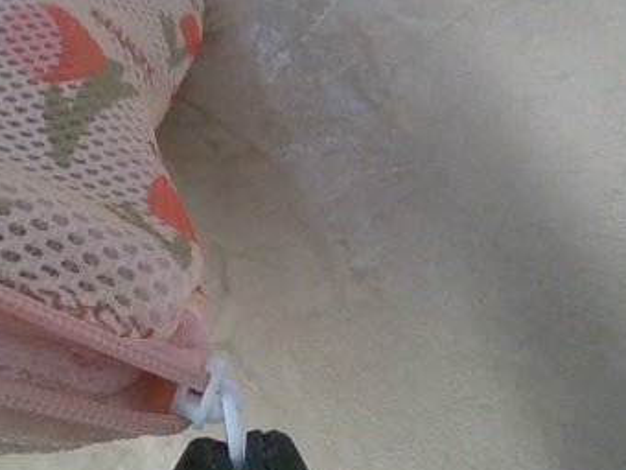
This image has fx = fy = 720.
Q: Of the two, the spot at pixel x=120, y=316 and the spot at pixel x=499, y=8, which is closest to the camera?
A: the spot at pixel x=120, y=316
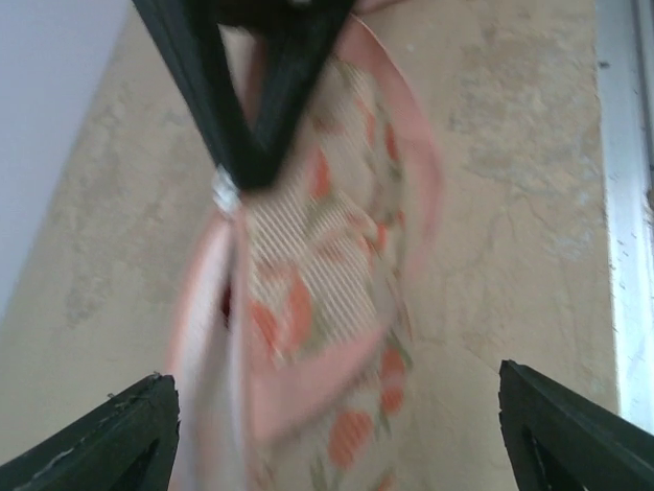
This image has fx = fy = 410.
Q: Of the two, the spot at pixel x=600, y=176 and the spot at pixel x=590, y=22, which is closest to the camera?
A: the spot at pixel x=600, y=176
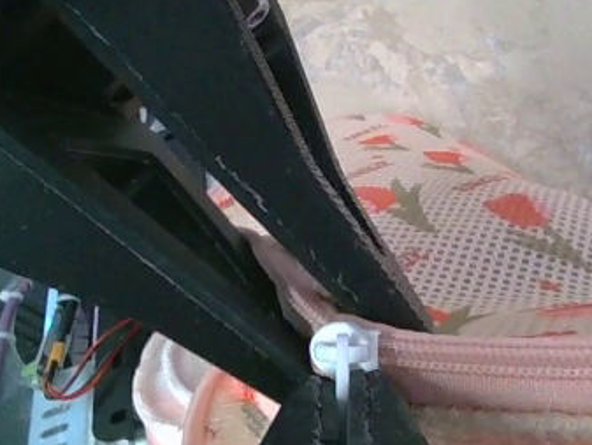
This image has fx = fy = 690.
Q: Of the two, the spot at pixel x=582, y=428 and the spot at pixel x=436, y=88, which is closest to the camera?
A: the spot at pixel x=582, y=428
